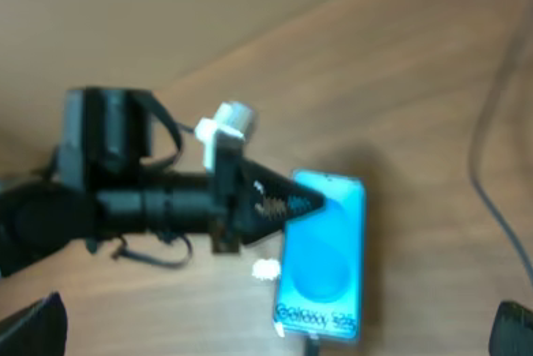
TCP to the phone @ (316, 310) along tool axis: 20 cm
lateral move to align with the phone @ (316, 310): right: 3 cm
